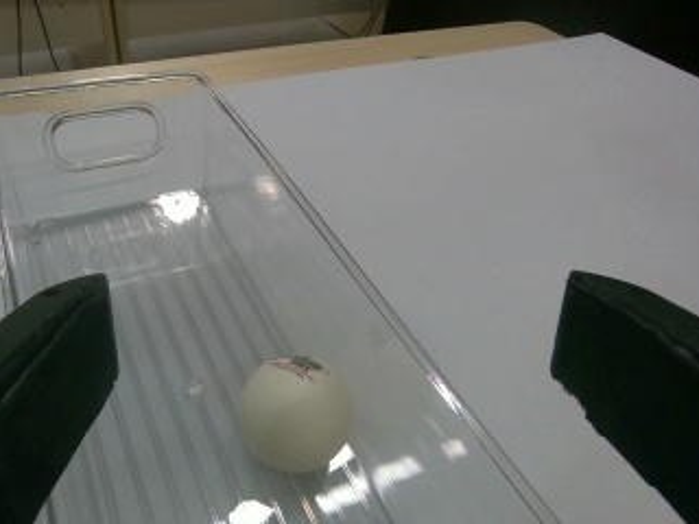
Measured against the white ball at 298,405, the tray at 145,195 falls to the left in the image.
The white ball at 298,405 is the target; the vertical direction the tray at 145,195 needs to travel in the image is down.
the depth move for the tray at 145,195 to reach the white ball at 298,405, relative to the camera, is closer
